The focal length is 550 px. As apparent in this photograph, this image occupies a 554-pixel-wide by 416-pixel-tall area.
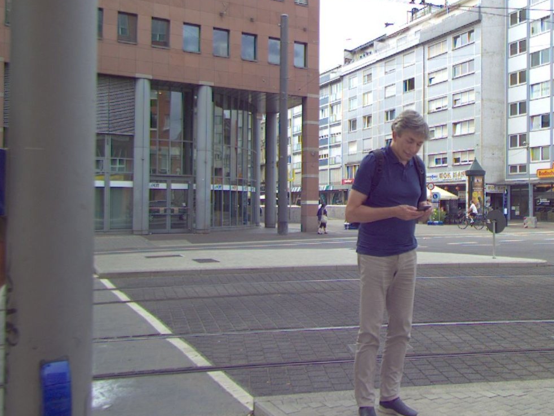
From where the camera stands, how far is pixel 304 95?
29.1m

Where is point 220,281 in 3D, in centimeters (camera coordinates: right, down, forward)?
(-100, 130, 1059)

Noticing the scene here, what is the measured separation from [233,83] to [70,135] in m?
26.3

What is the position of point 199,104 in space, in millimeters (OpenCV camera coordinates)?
(-3547, -4683, 26994)

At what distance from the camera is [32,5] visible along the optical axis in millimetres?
1738

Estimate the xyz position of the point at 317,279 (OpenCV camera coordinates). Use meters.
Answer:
(0.80, 1.33, 10.84)

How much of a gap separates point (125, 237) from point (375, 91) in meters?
49.0

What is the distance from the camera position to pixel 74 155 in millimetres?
1880

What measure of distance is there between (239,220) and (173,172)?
4718 mm

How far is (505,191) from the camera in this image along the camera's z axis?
51272 millimetres

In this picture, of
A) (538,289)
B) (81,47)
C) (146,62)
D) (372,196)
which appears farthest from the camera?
(146,62)

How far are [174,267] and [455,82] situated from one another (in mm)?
47223

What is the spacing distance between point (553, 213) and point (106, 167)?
1678 inches

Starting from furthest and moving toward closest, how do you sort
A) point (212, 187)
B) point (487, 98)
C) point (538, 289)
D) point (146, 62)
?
point (487, 98)
point (212, 187)
point (146, 62)
point (538, 289)

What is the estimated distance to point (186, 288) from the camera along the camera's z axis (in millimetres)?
9884

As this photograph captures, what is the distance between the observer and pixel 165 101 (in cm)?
3136

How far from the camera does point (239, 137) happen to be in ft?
99.6

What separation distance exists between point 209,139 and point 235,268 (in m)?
17.0

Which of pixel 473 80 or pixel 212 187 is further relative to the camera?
pixel 473 80

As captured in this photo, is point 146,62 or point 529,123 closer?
point 146,62

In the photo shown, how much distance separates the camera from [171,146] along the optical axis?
99.1ft

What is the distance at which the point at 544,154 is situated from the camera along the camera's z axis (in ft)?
153

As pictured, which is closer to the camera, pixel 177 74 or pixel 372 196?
pixel 372 196
